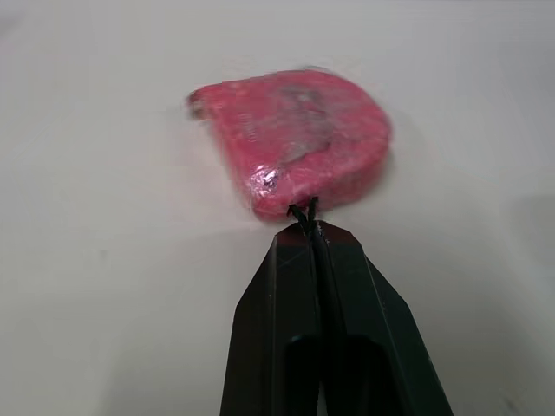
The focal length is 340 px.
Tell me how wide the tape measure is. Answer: 5.6 cm.
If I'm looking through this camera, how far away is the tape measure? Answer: 10.4 cm.
